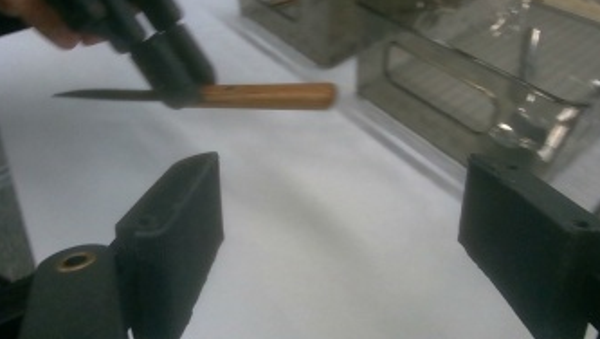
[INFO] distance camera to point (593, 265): 6.8 cm
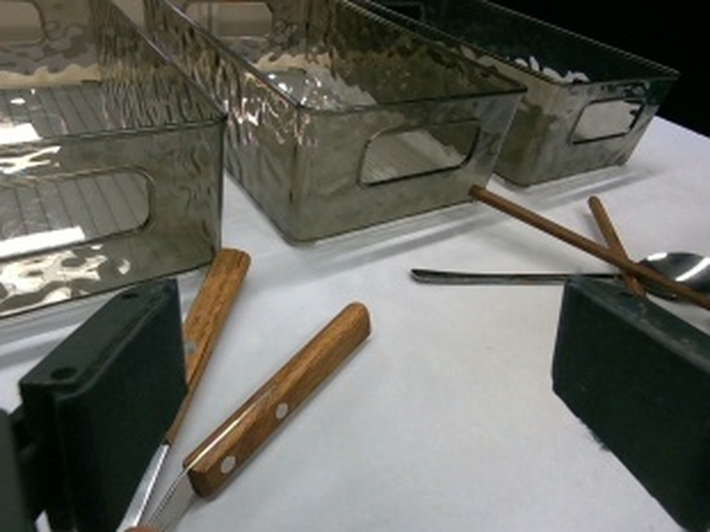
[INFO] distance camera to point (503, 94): 28.1 cm
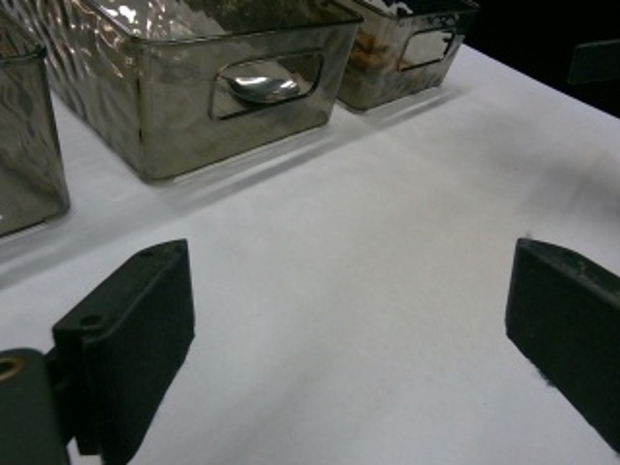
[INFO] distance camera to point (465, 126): 37.2 cm
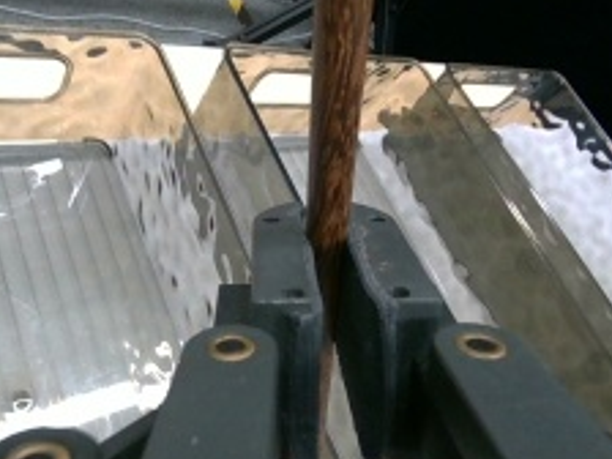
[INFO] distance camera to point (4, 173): 27.4 cm
